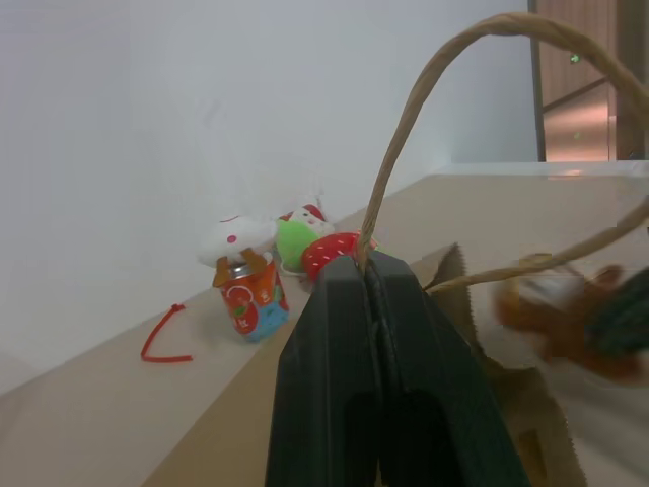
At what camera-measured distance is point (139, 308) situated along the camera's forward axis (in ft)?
1.82

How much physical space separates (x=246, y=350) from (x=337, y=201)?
375 millimetres

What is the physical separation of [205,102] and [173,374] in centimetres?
37.8

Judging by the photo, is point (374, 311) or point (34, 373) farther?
point (34, 373)

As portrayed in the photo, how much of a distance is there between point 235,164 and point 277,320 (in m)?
0.29

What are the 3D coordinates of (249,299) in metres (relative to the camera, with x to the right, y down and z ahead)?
(-0.075, 0.054, 0.412)

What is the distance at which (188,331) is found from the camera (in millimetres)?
499

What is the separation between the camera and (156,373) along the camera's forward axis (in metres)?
0.43

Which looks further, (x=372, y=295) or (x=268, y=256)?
(x=268, y=256)

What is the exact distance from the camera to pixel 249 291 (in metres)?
0.41

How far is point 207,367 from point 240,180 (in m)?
0.31

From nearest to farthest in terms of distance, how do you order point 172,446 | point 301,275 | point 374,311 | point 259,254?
point 374,311
point 172,446
point 259,254
point 301,275

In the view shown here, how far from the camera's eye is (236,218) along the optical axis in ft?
1.40

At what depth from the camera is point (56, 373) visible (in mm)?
491

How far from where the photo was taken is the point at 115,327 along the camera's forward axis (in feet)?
1.77

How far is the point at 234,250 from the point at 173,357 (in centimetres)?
14.6

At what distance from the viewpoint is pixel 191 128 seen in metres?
0.57

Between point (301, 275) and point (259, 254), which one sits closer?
point (259, 254)

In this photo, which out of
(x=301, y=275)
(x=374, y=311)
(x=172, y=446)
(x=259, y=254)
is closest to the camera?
(x=374, y=311)

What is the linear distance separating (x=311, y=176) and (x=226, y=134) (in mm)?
161

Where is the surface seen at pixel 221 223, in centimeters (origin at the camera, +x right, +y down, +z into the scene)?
(-10.6, -2.4, 42.3)

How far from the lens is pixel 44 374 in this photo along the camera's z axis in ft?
1.63

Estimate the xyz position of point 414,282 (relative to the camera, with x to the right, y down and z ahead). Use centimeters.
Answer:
(1.7, 0.7, 7.4)
